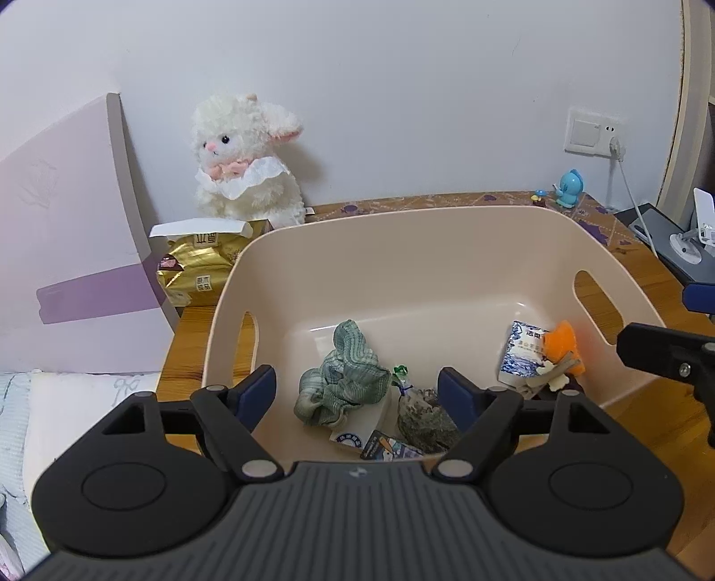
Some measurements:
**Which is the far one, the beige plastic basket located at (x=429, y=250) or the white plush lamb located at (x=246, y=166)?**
The white plush lamb.

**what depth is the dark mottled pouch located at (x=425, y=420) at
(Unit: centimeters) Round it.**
23 centimeters.

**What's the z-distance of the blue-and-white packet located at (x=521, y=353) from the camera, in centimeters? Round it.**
26 centimeters.

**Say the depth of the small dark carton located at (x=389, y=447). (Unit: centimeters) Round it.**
22 centimeters.

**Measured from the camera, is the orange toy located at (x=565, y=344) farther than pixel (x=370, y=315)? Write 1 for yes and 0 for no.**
0

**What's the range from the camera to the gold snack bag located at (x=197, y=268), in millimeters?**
356 millimeters.

